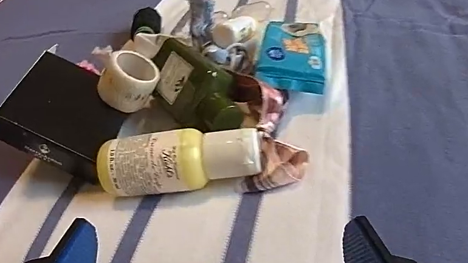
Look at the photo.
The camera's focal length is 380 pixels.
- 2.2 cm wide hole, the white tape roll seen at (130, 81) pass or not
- nope
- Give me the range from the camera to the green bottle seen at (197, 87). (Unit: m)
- ~0.21 m
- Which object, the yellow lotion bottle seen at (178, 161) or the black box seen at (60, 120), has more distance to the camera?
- the black box
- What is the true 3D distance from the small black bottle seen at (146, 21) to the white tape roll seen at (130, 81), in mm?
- ~131 mm
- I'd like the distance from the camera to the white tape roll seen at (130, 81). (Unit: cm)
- ~22 cm
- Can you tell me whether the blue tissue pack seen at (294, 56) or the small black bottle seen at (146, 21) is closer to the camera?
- the blue tissue pack
